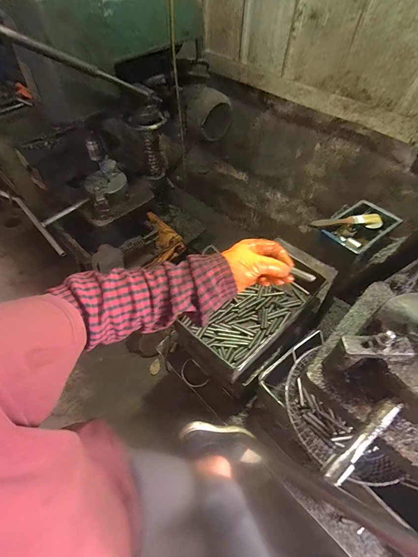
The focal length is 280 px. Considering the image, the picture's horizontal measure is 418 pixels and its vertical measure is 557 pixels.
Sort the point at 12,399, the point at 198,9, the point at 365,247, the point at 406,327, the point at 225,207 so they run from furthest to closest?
the point at 225,207
the point at 198,9
the point at 365,247
the point at 406,327
the point at 12,399

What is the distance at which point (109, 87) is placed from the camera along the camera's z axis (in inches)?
33.28

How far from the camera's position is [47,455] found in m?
0.26

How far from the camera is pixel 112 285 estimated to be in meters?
0.40

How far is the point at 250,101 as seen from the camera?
146.3 centimetres

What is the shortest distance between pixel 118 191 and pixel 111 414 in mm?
1060

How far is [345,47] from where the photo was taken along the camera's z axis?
3.450 ft

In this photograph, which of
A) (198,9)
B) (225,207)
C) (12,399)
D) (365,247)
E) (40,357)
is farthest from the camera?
(225,207)

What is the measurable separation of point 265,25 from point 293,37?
0.13 m

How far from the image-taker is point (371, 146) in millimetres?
1222

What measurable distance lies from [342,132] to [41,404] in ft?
4.75

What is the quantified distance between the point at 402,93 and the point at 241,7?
2.570 ft

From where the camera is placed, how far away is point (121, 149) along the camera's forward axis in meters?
1.11

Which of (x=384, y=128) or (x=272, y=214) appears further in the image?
(x=272, y=214)

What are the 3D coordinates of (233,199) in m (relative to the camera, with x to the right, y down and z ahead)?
(0.163, -0.543, 2.002)

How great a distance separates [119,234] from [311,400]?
3.143 ft

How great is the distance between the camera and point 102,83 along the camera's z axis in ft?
2.67

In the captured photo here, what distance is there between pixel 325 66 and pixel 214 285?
1160 mm

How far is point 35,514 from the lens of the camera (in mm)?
222

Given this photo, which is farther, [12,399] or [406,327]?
[406,327]

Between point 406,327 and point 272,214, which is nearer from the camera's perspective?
point 406,327

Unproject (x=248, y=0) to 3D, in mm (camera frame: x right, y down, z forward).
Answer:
(154, -1112, 1191)

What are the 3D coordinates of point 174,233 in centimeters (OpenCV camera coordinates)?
(-16.9, -21.4, 136.5)
